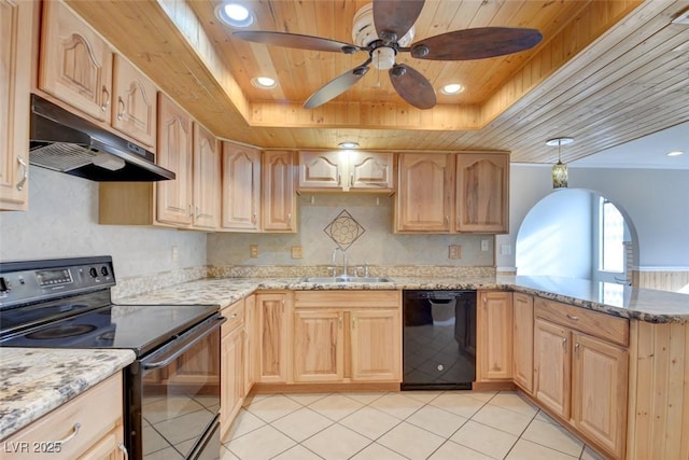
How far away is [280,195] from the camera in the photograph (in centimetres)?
303

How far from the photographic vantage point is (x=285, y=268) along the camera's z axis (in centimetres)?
327

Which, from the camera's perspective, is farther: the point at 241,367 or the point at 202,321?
the point at 241,367

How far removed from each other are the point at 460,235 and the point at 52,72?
10.3ft

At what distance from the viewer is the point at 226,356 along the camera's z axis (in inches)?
78.5

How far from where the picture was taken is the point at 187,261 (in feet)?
9.28

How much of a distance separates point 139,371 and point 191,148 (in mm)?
1602

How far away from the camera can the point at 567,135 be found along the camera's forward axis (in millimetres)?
2713

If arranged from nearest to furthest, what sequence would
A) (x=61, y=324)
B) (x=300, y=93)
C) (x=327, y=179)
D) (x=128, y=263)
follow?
(x=61, y=324) < (x=128, y=263) < (x=300, y=93) < (x=327, y=179)

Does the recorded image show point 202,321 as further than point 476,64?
No

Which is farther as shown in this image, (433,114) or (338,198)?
(338,198)

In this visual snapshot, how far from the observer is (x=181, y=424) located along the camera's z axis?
135cm

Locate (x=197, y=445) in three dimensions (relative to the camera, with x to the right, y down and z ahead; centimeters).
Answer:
(-66, 96, 149)

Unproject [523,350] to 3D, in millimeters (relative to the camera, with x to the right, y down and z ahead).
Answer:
(1385, 932, 2566)

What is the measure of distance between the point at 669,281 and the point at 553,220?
1961 millimetres

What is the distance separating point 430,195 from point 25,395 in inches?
113

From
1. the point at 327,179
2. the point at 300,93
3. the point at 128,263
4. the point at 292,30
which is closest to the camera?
the point at 292,30

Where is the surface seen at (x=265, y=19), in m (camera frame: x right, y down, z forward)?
(-0.38, -1.01, 1.60)

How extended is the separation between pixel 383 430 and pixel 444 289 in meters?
1.13

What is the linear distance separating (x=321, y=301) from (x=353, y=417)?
0.85 metres

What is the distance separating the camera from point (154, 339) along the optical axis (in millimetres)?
1172

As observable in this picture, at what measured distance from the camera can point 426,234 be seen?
3.30 metres

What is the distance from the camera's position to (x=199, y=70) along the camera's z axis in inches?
66.4
